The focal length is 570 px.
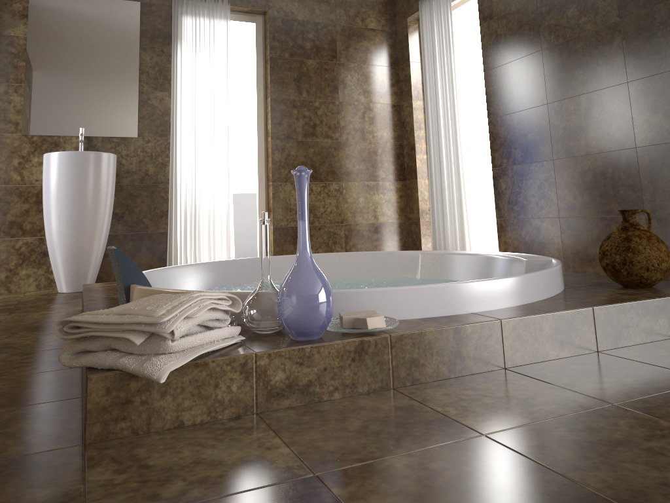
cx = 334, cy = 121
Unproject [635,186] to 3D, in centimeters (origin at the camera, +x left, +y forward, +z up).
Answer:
(-160, 301, -35)

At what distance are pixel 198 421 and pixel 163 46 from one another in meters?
3.69

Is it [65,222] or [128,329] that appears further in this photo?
[65,222]

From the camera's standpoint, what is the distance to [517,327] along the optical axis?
4.96 ft

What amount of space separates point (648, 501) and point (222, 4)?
4427 millimetres

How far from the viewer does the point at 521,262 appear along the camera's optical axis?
2.36 meters

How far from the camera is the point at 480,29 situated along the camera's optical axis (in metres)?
4.24

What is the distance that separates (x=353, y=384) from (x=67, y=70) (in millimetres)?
3612

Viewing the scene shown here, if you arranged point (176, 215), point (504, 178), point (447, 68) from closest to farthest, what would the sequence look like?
point (504, 178)
point (176, 215)
point (447, 68)

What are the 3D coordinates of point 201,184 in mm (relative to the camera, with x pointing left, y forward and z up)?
(1031, 4377, -488)

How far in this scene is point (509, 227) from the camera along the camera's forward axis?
388 centimetres

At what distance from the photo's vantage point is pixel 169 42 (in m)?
4.49

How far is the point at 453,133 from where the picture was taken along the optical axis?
4441mm

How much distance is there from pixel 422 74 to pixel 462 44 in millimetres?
454

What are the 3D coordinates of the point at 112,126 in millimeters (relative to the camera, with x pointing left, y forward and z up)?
(1651, 4203, -35)

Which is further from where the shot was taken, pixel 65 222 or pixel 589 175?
pixel 65 222

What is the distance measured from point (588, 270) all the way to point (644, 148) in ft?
2.62

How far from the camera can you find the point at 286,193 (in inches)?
184

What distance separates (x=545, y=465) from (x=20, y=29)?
4.28 metres

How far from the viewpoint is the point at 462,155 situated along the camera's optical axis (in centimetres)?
434

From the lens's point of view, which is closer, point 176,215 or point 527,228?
point 527,228

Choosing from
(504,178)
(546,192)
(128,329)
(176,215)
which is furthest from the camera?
(176,215)

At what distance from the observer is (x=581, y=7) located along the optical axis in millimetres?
3379
